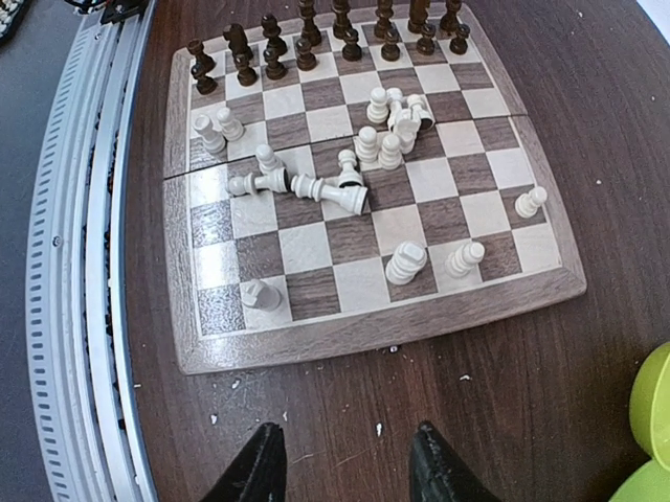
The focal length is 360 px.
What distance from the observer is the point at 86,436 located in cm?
21.9

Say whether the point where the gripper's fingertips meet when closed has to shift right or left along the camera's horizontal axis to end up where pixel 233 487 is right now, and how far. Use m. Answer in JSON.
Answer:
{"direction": "left", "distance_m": 0.024}

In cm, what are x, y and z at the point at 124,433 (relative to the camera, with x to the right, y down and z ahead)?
(-17.6, 15.0, 22.5)

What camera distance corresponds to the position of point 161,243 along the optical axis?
25.8cm

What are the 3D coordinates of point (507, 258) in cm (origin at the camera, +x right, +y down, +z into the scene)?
(11.0, 0.7, 21.7)

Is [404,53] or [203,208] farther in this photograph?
[404,53]

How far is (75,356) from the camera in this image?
23.7 cm

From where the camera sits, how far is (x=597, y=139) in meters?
0.264

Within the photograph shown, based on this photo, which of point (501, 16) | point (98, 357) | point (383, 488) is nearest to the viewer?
point (383, 488)

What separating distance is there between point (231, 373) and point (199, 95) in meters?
0.220

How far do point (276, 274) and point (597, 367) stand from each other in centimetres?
25.3

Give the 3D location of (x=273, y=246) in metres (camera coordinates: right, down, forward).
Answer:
(-0.043, -0.002, 0.226)

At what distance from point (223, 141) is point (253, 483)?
230mm

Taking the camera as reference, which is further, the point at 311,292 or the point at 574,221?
the point at 574,221

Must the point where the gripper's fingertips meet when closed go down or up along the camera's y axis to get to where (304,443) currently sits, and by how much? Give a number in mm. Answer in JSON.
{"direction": "down", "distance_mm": 80}

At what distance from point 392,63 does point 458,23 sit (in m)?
0.080

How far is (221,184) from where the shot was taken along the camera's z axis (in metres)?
0.238

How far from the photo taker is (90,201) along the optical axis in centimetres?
27.1

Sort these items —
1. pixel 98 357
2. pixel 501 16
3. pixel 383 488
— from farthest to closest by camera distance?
pixel 501 16
pixel 98 357
pixel 383 488

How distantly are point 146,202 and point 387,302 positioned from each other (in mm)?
212

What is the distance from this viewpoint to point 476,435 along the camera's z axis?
0.214 metres

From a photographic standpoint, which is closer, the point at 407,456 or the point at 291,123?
the point at 407,456

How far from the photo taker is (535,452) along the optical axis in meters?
0.206

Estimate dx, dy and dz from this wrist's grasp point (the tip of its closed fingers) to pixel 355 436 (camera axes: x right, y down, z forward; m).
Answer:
(0.008, 0.073, 0.126)

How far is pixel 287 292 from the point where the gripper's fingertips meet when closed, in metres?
0.135

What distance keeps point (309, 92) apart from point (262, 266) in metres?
0.137

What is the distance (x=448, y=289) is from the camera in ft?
0.706
